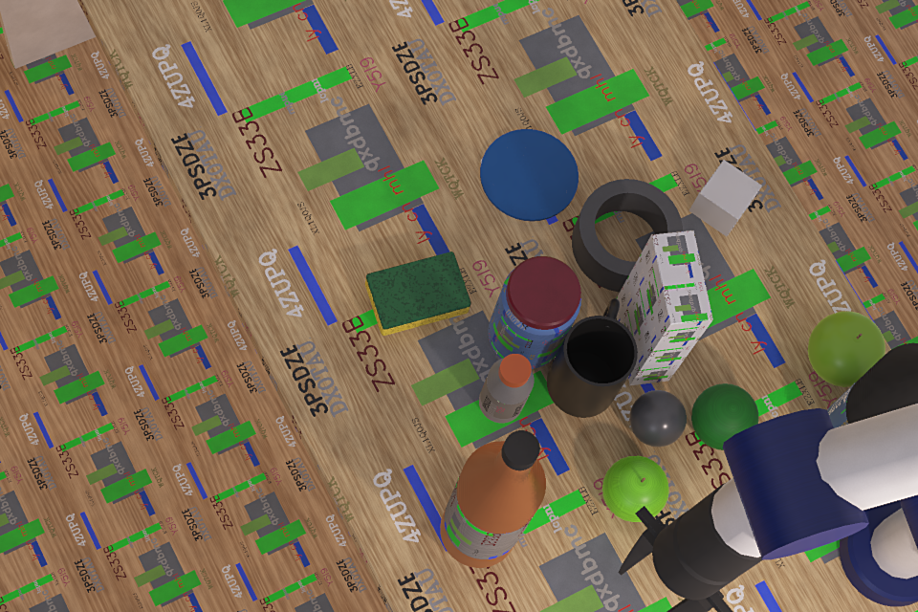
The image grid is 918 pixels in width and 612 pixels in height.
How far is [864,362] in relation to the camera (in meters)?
1.78

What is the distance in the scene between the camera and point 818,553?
1.77 metres

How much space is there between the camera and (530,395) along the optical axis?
1798 millimetres

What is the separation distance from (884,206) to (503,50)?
120.4cm

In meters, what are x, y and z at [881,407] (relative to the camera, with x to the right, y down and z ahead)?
(0.375, 0.090, 1.582)

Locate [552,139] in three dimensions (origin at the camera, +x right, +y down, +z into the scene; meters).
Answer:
(0.099, -0.177, 1.894)

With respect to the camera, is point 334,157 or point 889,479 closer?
point 889,479

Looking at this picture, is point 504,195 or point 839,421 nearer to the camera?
point 839,421

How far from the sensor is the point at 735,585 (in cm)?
175.4

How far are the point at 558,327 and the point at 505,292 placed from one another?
0.06 meters

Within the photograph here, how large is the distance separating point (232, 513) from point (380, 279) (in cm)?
94.6

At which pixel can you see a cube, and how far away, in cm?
(725, 198), 184.3 cm

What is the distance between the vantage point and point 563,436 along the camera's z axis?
178.7 centimetres

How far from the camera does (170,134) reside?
6.079 ft

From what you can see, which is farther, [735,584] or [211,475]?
[211,475]

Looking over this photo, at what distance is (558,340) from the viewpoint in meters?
1.74

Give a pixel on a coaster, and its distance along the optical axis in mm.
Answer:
(529, 175), 1877 mm

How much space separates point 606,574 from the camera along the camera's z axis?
174.4 cm

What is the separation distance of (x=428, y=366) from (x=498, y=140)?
26.4 centimetres
